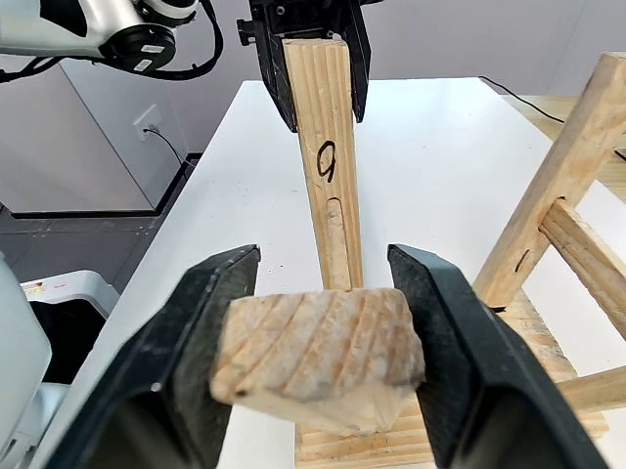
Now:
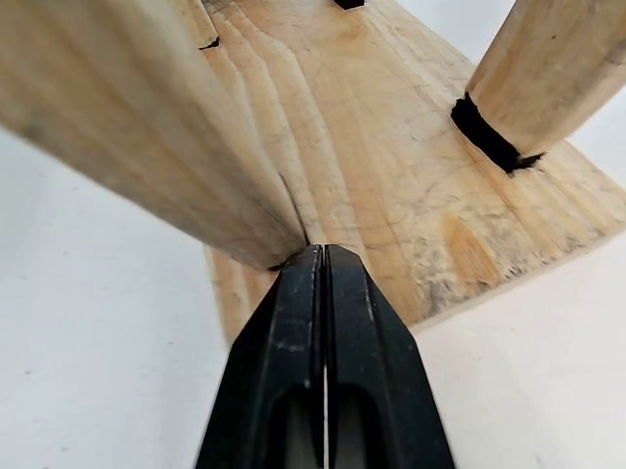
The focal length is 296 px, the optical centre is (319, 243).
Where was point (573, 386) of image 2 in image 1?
out of view
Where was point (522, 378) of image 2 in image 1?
out of view
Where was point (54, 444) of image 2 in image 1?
out of view
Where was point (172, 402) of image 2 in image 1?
out of view
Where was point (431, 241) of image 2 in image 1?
out of view
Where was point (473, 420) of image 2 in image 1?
out of view
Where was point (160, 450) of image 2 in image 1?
out of view
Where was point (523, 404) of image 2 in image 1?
out of view
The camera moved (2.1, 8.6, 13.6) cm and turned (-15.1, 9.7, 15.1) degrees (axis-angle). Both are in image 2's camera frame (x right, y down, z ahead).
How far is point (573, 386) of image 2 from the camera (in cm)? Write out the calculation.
Same point in image 1: out of view, so can't triangulate
Estimated depth ~ 9.7 cm
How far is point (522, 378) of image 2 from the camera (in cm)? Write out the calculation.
Same point in image 1: out of view, so can't triangulate
Estimated depth ~ 9.8 cm
